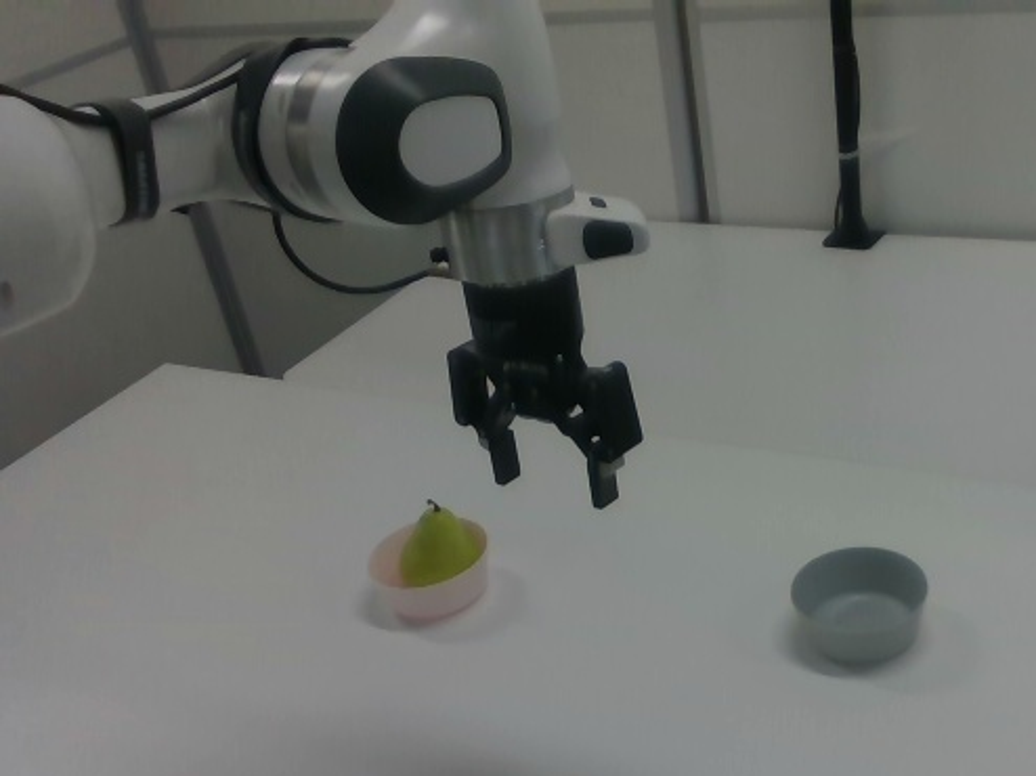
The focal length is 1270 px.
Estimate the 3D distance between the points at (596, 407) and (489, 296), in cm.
9.8
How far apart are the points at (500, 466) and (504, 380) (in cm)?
8.4
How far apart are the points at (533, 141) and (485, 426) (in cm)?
22.0
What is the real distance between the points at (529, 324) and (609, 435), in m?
0.09
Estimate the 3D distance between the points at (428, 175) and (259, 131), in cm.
10.7
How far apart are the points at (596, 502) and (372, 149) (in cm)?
29.1
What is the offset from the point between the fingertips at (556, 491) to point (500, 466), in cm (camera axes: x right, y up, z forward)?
-4.2, 1.8, 1.2
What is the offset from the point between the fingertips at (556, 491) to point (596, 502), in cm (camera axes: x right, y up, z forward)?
3.1, -0.8, -3.6
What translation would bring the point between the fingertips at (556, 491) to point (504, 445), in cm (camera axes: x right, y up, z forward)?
-3.9, 3.4, 1.1
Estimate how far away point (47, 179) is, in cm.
55.0
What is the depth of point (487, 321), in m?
0.82
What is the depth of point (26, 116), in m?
0.56
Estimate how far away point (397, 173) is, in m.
0.69
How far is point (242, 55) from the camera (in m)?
0.76
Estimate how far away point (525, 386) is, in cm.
86.4
